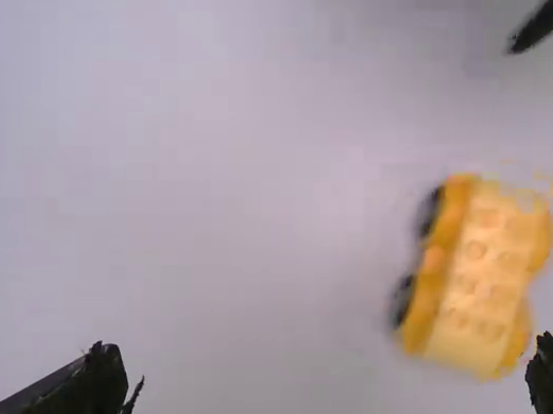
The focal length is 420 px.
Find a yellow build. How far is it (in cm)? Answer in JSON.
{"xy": [464, 317], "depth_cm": 18.4}
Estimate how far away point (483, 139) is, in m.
0.233
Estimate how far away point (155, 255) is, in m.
0.236
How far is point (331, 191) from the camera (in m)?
0.234
